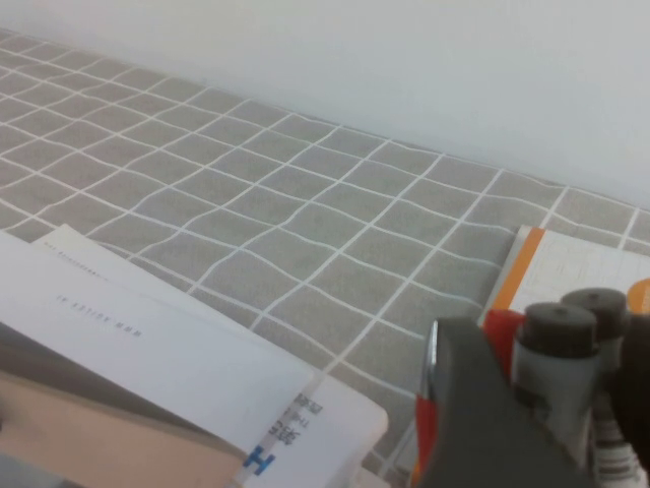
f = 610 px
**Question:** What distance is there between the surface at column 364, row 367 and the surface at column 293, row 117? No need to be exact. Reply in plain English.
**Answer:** A straight line from the surface at column 364, row 367 to the surface at column 293, row 117 would be 30cm long.

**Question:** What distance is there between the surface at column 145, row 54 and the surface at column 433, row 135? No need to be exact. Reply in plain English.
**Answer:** A straight line from the surface at column 145, row 54 to the surface at column 433, row 135 would be 31cm long.

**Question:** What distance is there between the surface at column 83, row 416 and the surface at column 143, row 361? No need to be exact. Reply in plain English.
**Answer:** A straight line from the surface at column 83, row 416 to the surface at column 143, row 361 would be 3cm long.

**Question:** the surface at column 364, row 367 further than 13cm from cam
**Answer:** yes

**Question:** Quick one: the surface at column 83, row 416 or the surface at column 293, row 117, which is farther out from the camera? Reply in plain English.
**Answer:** Of the surface at column 293, row 117 and the surface at column 83, row 416, the more distant from the viewpoint is the surface at column 293, row 117.

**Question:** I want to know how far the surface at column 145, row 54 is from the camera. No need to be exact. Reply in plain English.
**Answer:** The surface at column 145, row 54 sits 62cm from the camera.

